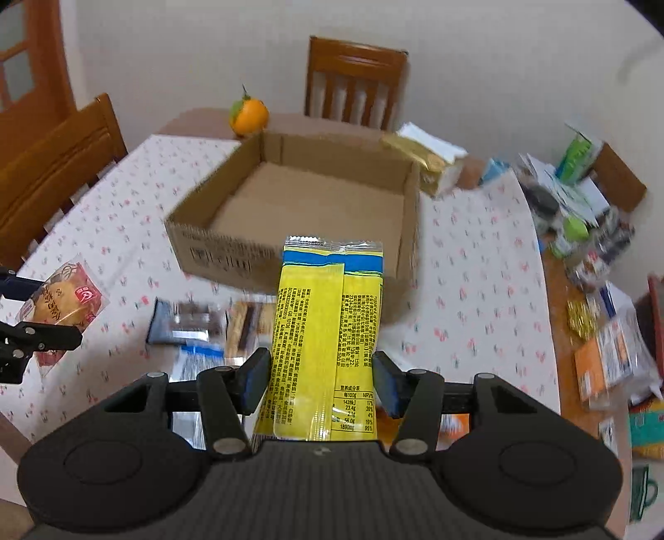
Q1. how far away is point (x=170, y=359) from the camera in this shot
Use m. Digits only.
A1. 0.279

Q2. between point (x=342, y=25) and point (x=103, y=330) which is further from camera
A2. point (x=342, y=25)

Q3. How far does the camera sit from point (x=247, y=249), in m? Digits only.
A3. 0.281

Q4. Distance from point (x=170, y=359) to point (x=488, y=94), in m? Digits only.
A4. 1.385

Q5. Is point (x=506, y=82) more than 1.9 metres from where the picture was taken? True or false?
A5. False.

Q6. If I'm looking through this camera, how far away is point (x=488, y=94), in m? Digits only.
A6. 0.962

